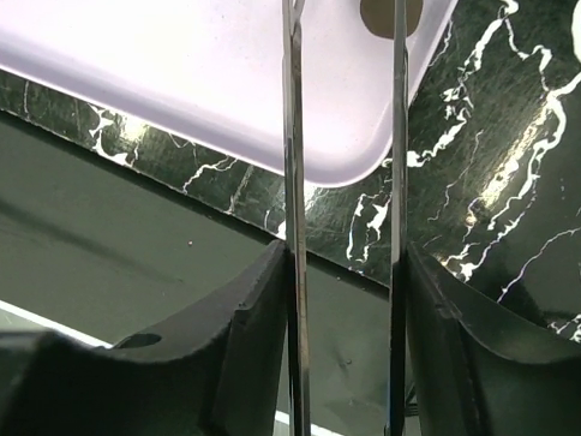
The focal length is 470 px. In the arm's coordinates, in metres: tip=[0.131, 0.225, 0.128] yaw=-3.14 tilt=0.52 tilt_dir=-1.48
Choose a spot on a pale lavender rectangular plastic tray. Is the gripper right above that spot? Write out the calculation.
Pale lavender rectangular plastic tray: pixel (136, 6)
Spot straight below the gripper: (357, 155)
Gap right in the image ≈ -0.109 m
Gap up in the image ≈ 0.077 m
Image right, in the arm's axes = (cos(yaw), sin(yaw)) = (cos(-3.14), sin(-3.14)) = (-1.000, -0.002)
Image up, in the arm's axes = (-sin(yaw), cos(yaw)) = (0.002, -1.000)
Move = gap right × image right + gap up × image up = -0.109 × (-1.000, -0.002) + 0.077 × (0.002, -1.000) = (0.109, -0.077) m
New position = tip + move = (0.131, 0.225) + (0.109, -0.077) = (0.240, 0.148) m
Distance to move = √(0.109² + (-0.077)²) = 0.133 m
Lined up (within 0.02 m)? 0.133 ≥ 0.02, so no
